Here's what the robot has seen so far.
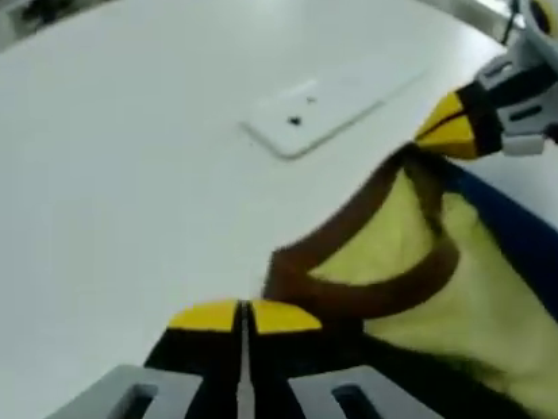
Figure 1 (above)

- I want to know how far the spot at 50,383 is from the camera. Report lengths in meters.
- 0.093 m
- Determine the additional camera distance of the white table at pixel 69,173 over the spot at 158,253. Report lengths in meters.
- 0.022 m
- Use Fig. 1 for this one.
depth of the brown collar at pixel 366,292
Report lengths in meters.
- 0.134 m
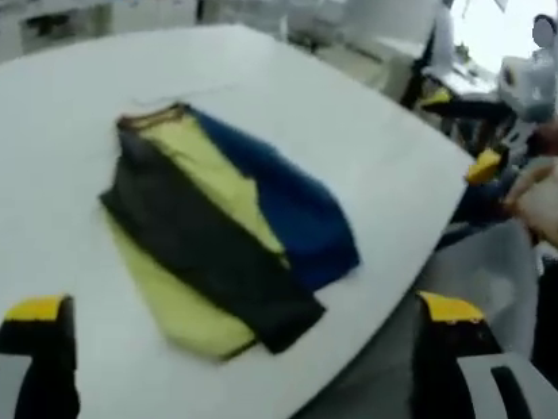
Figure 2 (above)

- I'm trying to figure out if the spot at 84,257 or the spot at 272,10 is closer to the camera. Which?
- The spot at 84,257
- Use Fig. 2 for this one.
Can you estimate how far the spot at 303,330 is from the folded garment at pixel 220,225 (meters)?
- 0.162 m
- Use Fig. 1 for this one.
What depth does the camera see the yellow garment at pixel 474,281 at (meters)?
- 0.135 m
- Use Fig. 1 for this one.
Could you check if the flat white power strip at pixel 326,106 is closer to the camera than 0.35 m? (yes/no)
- Yes
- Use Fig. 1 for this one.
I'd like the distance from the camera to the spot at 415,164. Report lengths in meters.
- 0.185 m
